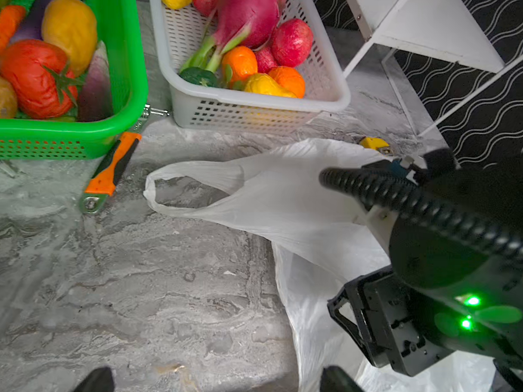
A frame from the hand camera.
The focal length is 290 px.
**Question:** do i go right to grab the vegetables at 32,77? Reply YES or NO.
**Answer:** NO

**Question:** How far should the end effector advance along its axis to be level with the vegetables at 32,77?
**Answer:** 26.4 centimetres

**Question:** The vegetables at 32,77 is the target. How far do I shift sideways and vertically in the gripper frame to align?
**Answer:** left 18.6 centimetres; up 7.7 centimetres

